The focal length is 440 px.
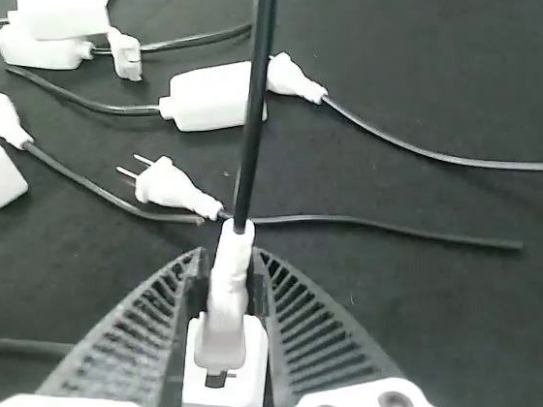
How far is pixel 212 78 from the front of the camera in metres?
0.223

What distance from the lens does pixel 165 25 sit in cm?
28.8

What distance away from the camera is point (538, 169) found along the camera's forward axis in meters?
0.187

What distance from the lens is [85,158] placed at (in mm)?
221

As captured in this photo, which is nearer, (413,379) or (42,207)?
(413,379)

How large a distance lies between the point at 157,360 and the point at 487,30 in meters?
0.256

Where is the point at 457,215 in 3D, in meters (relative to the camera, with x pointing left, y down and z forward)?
(-0.078, 0.005, 0.182)

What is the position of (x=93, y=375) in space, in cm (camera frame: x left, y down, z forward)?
(3.4, 3.3, 8.5)

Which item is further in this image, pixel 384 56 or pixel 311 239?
pixel 384 56

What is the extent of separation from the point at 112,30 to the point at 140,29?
2.1 centimetres

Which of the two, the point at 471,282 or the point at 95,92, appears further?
the point at 95,92

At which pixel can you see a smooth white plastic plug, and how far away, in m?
(222, 299), 0.123 m

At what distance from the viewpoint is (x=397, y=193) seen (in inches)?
7.54

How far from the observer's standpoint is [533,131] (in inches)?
8.12

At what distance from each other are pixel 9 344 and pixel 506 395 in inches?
7.06

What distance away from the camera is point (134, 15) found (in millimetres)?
299

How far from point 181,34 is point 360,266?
0.194 metres

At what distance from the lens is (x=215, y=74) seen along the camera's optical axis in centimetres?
22.4
